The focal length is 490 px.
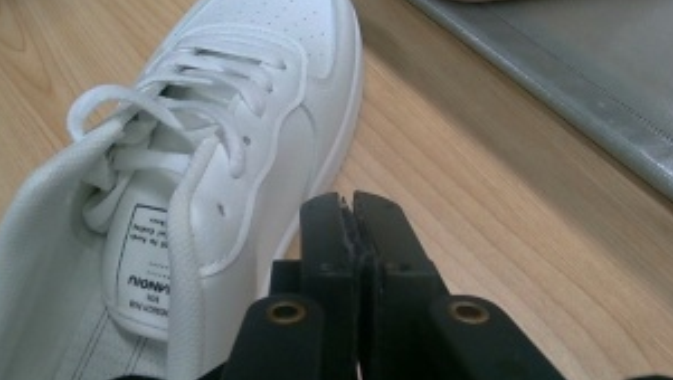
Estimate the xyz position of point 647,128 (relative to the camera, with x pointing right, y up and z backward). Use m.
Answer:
(0.157, 0.031, -0.256)

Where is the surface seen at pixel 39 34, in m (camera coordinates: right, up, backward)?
(-0.183, 0.095, -0.288)

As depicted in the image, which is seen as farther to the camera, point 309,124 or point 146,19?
point 146,19

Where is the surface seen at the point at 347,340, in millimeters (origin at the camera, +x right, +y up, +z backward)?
(2, -25, -81)

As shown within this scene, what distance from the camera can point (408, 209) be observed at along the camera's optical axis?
237 mm

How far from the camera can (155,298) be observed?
0.17 metres

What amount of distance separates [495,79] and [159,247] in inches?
7.87

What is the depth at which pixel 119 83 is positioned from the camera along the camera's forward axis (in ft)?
0.89

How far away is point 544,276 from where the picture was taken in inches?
8.80

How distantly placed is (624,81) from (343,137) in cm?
16.1

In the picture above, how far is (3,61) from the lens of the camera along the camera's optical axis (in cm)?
27.8

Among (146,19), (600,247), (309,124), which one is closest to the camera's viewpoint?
(309,124)

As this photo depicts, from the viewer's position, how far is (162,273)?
6.61 inches

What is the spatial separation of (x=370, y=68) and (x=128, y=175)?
0.506ft

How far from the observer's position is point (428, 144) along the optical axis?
254 millimetres

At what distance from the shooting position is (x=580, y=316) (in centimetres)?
21.6

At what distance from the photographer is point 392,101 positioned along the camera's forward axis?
0.27 m

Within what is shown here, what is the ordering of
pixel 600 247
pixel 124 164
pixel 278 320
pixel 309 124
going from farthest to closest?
pixel 600 247 → pixel 309 124 → pixel 124 164 → pixel 278 320

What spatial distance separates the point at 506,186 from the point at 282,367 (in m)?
0.21

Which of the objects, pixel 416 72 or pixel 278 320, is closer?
pixel 278 320

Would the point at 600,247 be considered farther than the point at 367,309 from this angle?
Yes

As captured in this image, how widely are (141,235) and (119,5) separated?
19.6 centimetres

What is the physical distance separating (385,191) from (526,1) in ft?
0.50
